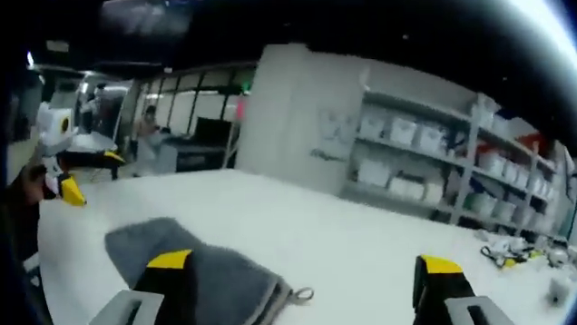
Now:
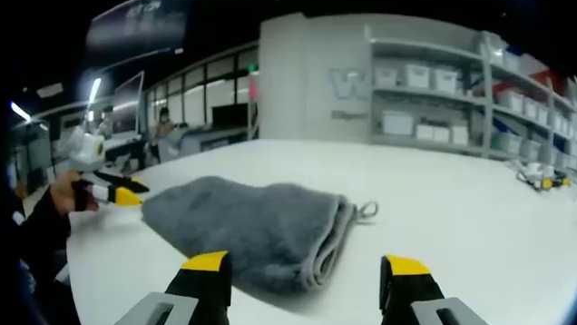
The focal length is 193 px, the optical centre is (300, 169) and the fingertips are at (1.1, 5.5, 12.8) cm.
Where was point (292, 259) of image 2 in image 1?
out of view
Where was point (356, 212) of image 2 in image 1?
[291, 295]
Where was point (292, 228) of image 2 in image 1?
[228, 302]
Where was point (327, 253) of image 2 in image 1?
out of view
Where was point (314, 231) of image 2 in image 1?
[246, 310]
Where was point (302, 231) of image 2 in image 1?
[236, 307]
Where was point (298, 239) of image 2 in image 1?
[230, 314]
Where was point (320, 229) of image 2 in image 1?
[252, 310]
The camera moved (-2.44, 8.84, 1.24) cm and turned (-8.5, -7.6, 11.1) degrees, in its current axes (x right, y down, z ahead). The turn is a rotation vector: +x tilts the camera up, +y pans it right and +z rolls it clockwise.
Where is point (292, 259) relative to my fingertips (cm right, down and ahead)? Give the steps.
Match in image 1: out of view, so can't triangulate
Estimated depth ≈ 16.7 cm
Right of the camera ≈ -0.8 cm
Down from the camera ≈ 8.4 cm
From the fingertips = (right, down, depth) − fingertips = (-0.8, 8.4, 16.7) − (1.1, 5.5, 12.8) = (-1.9, 2.9, 3.9) cm
Is that point where the fingertips would close? no
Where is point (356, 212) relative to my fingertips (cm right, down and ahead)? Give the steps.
Match in image 1: (291, 295)
Lens distortion: too large to triangulate
Estimated depth ≈ 27.9 cm
Right of the camera ≈ 8.4 cm
Down from the camera ≈ 6.5 cm
From the fingertips = (right, down, depth) − fingertips = (8.4, 6.5, 27.9) − (1.1, 5.5, 12.8) = (7.3, 1.0, 15.1) cm
Is that point where the fingertips would close? no
